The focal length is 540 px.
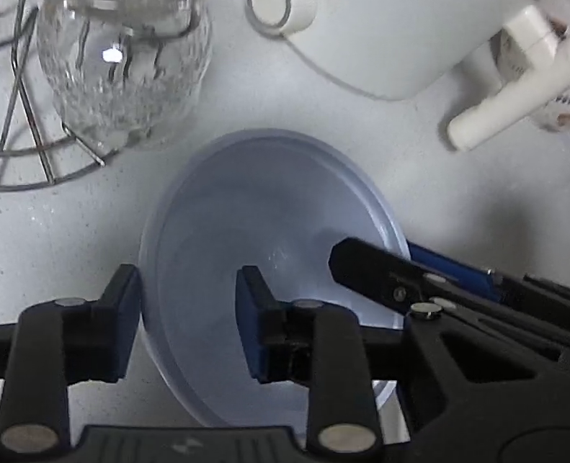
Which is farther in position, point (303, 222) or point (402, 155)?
point (402, 155)

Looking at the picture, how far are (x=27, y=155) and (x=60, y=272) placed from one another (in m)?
0.06

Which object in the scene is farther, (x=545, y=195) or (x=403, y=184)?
(x=545, y=195)

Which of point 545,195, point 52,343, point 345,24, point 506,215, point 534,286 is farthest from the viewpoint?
point 545,195

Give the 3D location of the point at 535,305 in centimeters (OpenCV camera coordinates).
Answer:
(10.1, 3.2, 19.8)

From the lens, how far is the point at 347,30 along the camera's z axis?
30.1 centimetres

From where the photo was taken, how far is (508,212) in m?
0.40

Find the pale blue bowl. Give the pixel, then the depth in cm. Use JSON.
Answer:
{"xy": [263, 206], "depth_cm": 20.5}

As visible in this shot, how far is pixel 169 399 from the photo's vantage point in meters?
0.23

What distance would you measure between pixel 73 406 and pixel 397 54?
0.26 metres

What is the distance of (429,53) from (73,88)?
0.22 metres

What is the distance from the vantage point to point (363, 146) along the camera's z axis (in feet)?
1.10

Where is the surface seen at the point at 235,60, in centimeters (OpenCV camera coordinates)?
(-2.8, -10.0, 30.7)

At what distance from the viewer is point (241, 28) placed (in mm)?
318

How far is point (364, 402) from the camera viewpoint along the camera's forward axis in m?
0.08

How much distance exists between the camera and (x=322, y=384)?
0.266 ft

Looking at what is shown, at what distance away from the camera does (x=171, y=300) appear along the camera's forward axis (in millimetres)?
174

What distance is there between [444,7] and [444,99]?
0.14m
